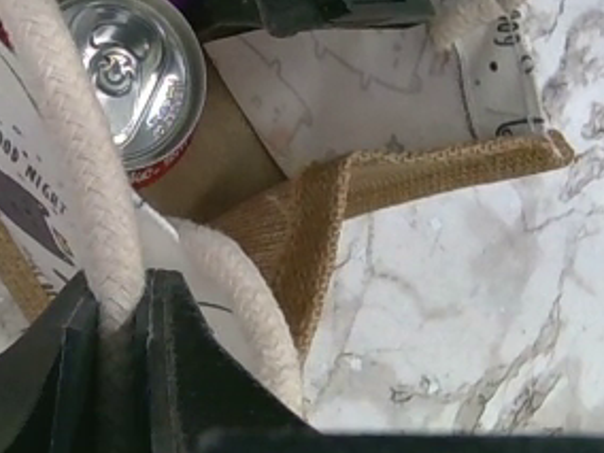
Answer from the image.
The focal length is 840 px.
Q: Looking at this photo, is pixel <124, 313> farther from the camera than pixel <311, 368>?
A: no
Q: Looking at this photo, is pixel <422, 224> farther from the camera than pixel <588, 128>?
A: no
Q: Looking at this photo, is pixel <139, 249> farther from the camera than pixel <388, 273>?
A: no
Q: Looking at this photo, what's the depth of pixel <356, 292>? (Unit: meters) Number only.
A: 0.400
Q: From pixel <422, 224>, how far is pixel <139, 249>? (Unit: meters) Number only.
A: 0.312
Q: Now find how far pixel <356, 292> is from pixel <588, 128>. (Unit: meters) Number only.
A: 0.183
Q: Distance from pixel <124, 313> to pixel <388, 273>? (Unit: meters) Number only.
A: 0.301
